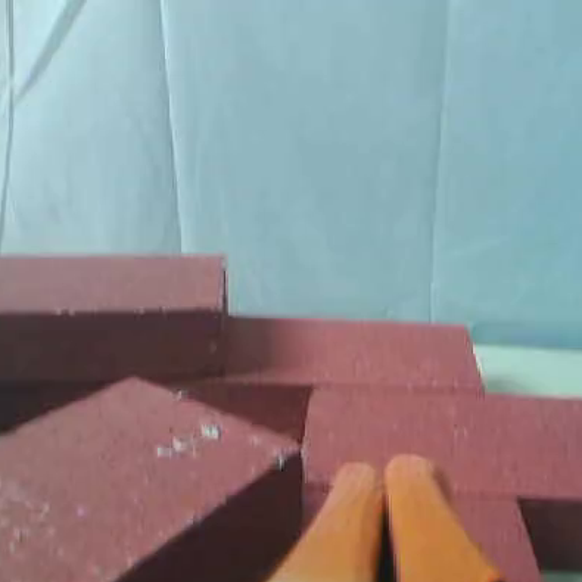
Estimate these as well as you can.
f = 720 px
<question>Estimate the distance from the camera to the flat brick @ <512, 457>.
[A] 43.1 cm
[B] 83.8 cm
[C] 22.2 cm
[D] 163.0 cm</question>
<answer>[A]</answer>
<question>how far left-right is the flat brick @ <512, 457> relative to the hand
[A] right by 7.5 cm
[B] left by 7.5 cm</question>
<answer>[A]</answer>
